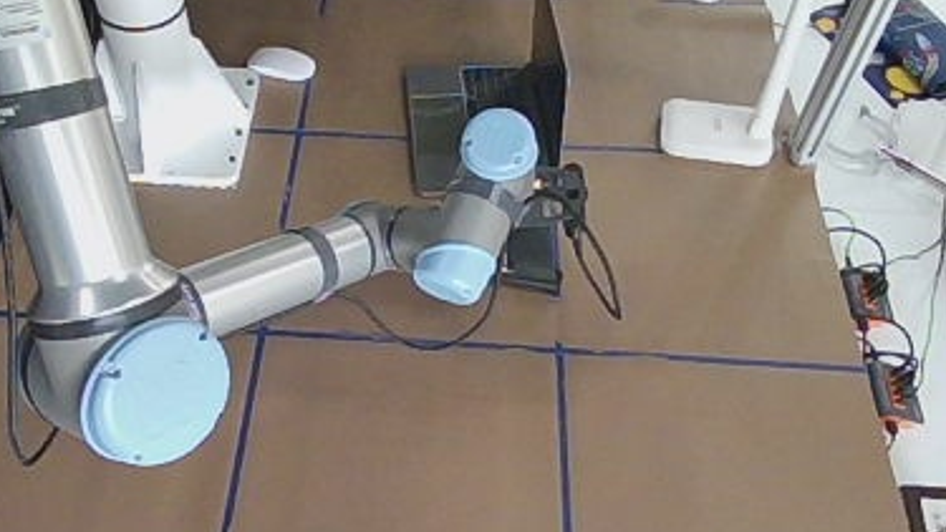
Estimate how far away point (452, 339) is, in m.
1.227
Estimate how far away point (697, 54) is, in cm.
161.0
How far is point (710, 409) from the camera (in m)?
1.187
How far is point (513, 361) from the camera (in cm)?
122.9
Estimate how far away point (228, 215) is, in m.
1.377
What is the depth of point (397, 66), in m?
1.574
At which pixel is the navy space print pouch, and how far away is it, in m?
(911, 59), 1.724 m
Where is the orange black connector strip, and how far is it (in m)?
(896, 384), 1.283 m
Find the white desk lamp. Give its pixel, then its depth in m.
(694, 132), 1.451 m
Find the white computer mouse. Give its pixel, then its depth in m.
(288, 64), 1.547 m
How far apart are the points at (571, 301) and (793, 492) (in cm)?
37.5
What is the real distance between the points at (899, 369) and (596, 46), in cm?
73.7
